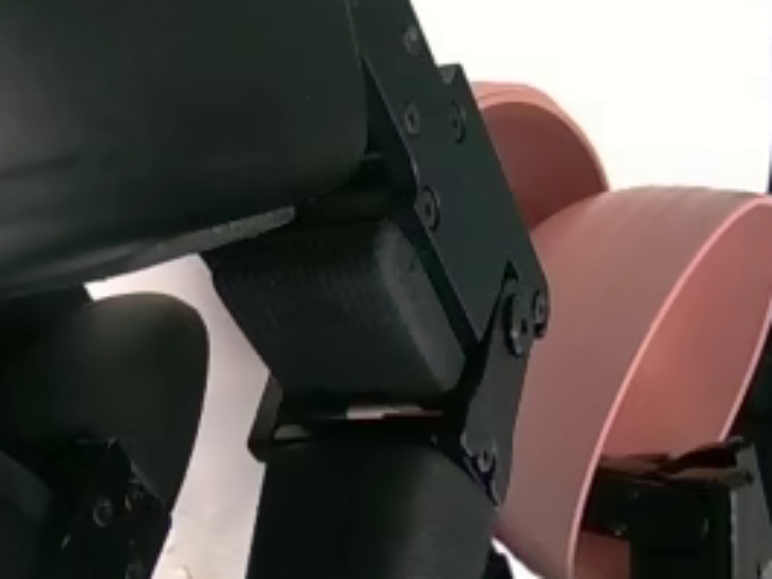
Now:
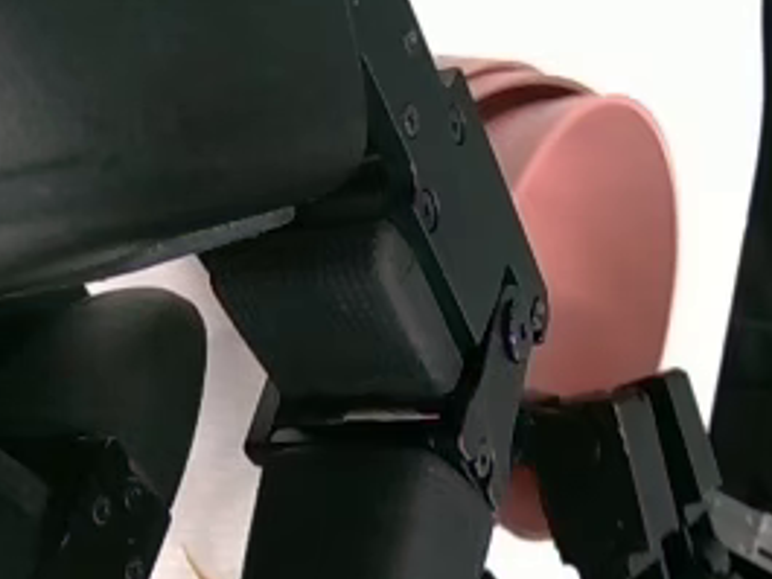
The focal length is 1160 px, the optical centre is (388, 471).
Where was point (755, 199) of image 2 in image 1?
hidden
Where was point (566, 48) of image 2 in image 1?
[578, 78]
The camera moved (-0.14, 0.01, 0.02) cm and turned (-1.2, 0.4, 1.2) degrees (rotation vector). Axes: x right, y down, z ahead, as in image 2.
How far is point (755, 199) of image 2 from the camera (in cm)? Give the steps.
Same point in image 1: hidden, so can't triangulate
Depth by eye ≈ 98.1 cm
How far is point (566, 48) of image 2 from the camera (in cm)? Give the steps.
Same point in image 1: (578, 78)
Lens distortion: small
With the camera's turn undone = (578, 78) rotated by (1.2, -0.4, -1.2) degrees = (562, 47)
Shift in x = 562 - 566 = -4 px, too small to triangulate
Depth by eye ≈ 44.0 cm
